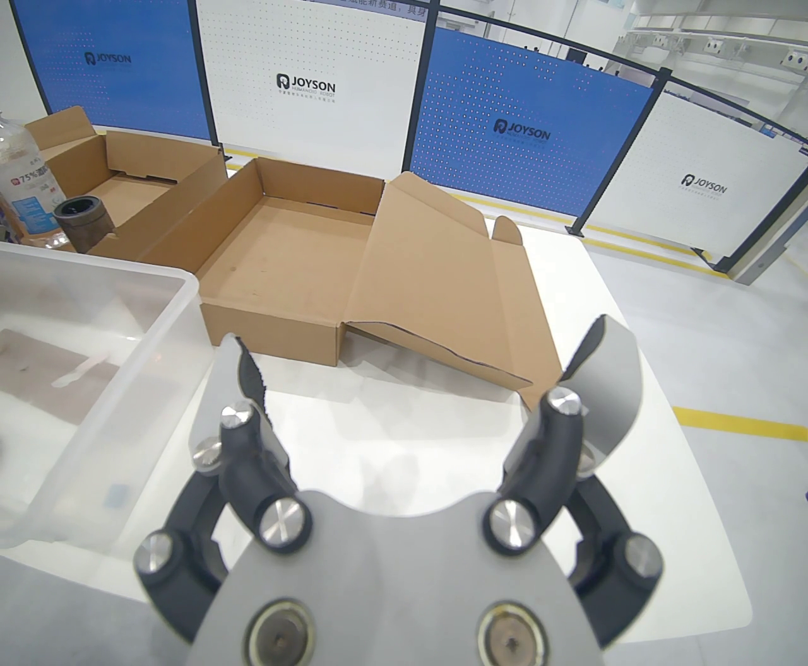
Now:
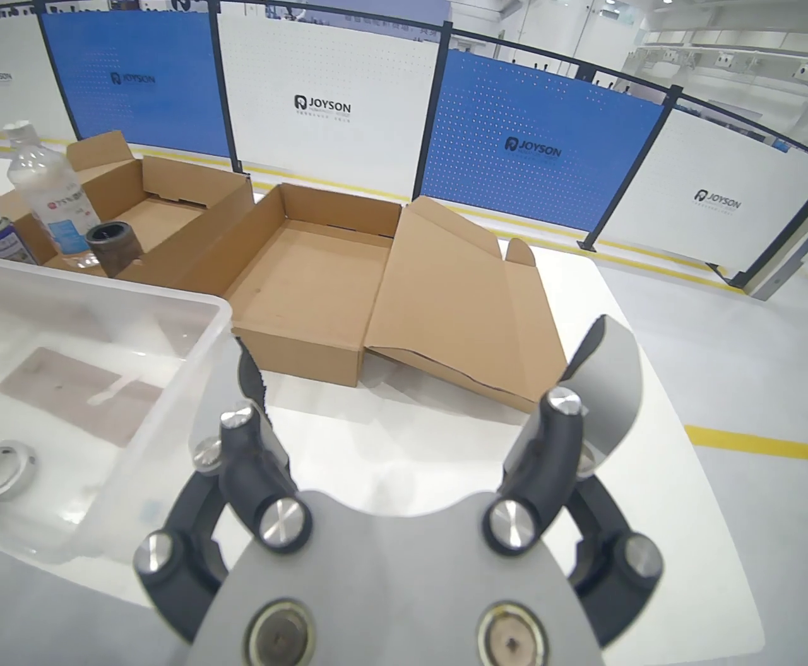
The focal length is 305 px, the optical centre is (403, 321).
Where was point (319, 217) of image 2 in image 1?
[299, 194]
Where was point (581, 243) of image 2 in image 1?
[569, 228]
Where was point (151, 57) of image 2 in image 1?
[127, 36]
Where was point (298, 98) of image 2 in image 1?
[280, 77]
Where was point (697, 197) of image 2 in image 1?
[684, 181]
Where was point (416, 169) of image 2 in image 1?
[404, 152]
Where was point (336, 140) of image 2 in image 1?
[320, 122]
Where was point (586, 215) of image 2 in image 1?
[574, 200]
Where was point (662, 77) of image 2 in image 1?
[651, 62]
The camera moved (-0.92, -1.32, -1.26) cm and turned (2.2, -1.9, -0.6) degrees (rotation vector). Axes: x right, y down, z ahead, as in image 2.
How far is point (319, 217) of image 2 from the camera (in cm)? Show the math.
In image 1: (299, 194)
Lens distortion: small
With the camera's turn undone = (299, 194) rotated by (-2.2, 1.9, 0.6) degrees = (313, 208)
Parallax in y = 208 - 217 = -9 px, too small to triangulate
Depth ≈ 53.4 cm
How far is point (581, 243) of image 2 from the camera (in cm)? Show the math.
In image 1: (569, 228)
Lens distortion: small
With the camera's turn undone = (569, 228) rotated by (-2.2, 1.9, 0.6) degrees = (581, 241)
Parallax in y = 241 - 243 = -2 px, too small to triangulate
Depth ≈ 237.1 cm
